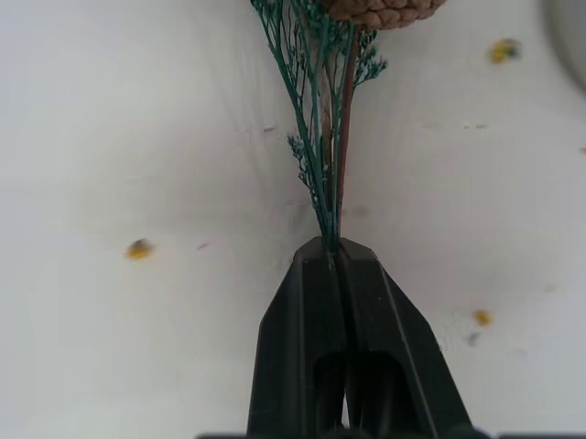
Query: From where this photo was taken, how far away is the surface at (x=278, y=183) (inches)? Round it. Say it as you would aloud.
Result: four inches
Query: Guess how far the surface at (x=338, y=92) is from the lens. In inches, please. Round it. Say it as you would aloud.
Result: four inches
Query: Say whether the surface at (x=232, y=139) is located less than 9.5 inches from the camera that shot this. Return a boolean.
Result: true
